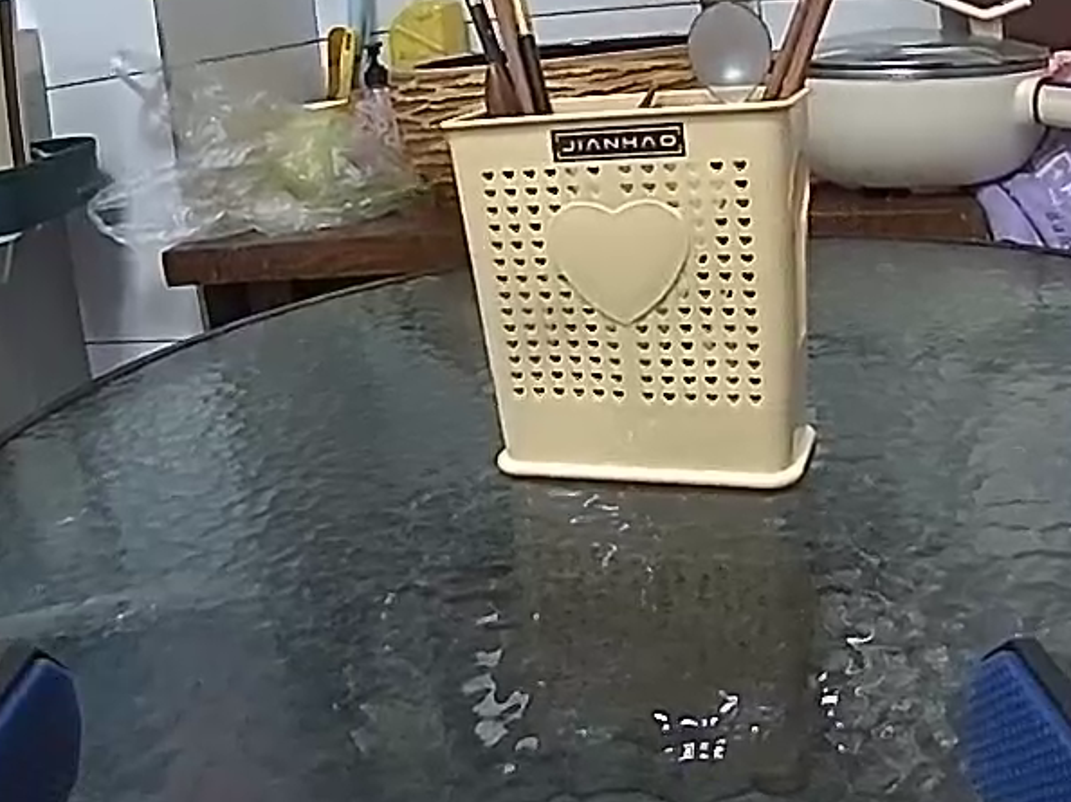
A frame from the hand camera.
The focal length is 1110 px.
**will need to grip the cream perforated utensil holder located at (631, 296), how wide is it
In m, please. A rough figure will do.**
~0.13 m

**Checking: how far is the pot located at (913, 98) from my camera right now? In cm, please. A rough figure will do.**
~90 cm

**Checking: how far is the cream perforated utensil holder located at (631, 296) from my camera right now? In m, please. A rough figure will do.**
~0.44 m

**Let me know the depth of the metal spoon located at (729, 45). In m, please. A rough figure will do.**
~0.45 m

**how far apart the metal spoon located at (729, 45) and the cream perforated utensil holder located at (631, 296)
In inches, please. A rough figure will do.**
~5 in

